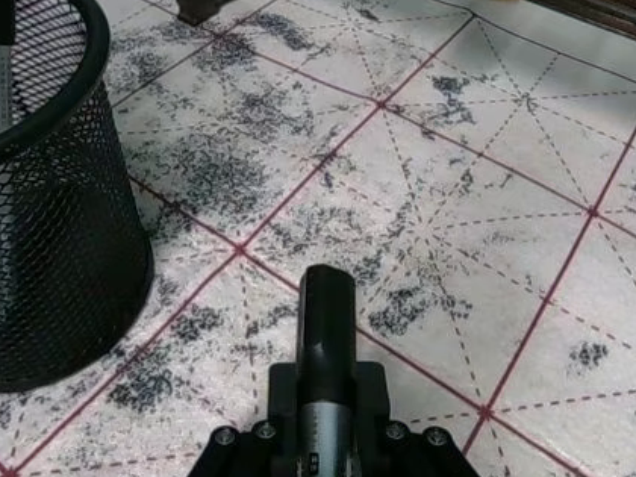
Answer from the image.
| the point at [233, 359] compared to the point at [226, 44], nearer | the point at [233, 359] |
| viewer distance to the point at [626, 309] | 22 cm |
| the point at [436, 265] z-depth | 23 cm |
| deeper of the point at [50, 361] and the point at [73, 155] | the point at [50, 361] |
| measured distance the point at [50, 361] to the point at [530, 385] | 15 cm |
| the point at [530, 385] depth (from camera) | 20 cm |
